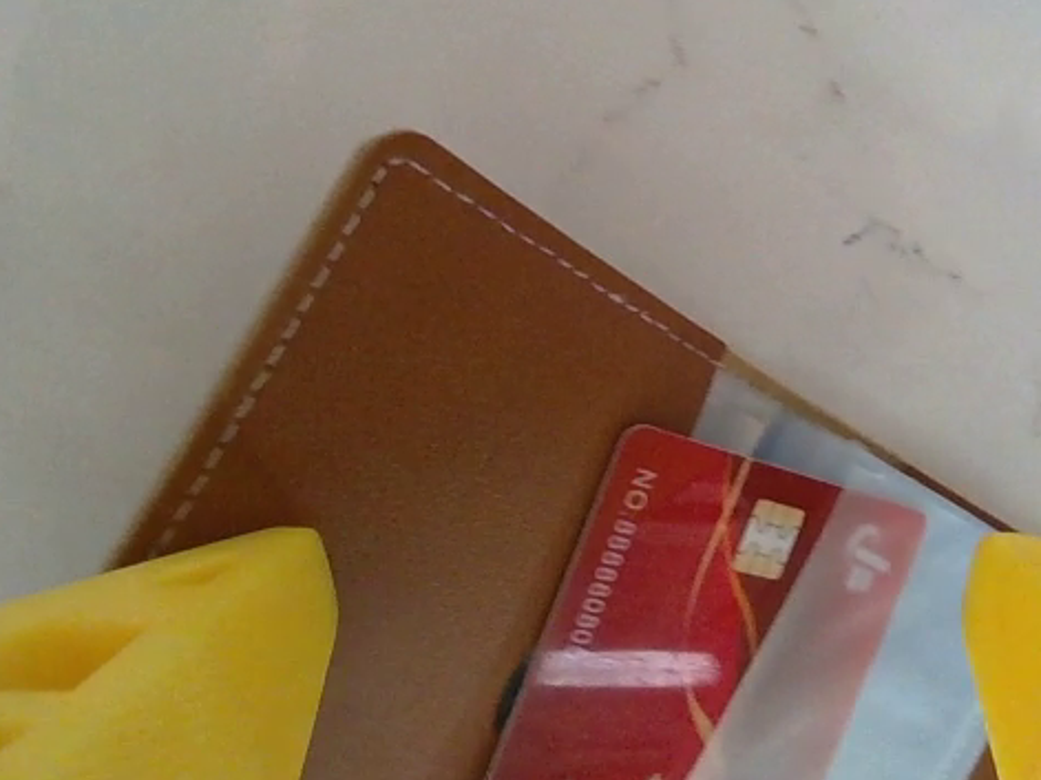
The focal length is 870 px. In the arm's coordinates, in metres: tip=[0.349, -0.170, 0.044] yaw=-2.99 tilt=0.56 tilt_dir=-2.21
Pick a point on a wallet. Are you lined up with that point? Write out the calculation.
Wallet: at (425, 405)
Spot straight below the gripper: (567, 493)
Offset right in the picture ≈ -0.019 m
Offset up in the picture ≈ 0.013 m
Picture right, in the arm's axes = (cos(yaw), sin(yaw)) = (cos(-2.99), sin(-2.99)) = (-0.989, -0.151)
Picture up, in the arm's axes = (-sin(yaw), cos(yaw)) = (0.151, -0.989)
Move = offset right × picture right + offset up × picture up = -0.019 × (-0.989, -0.151) + 0.013 × (0.151, -0.989) = (0.021, -0.010) m
Goal = tip + move = (0.349, -0.170) + (0.021, -0.010) = (0.370, -0.180) m
Length of the move = √(0.021² + (-0.010)²) = 0.023 m
Lined up (within 0.02 m)? 0.023 ≥ 0.02, so no
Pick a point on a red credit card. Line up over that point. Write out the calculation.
Red credit card: at (695, 549)
Spot straight below the gripper: (567, 493)
Offset right in the picture ≈ 0.017 m
Offset up in the picture ≈ -0.009 m
Picture right, in the arm's axes = (cos(yaw), sin(yaw)) = (cos(-2.99), sin(-2.99)) = (-0.989, -0.151)
Picture up, in the arm's axes = (-sin(yaw), cos(yaw)) = (0.151, -0.989)
Move = offset right × picture right + offset up × picture up = 0.017 × (-0.989, -0.151) + (-0.009) × (0.151, -0.989) = (-0.018, 0.006) m
Goal = tip + move = (0.349, -0.170) + (-0.018, 0.006) = (0.331, -0.164) m
Length of the move = √((-0.018)² + 0.006²) = 0.019 m
Lined up before the move (within 0.02 m)? 0.019 < 0.02, so yes
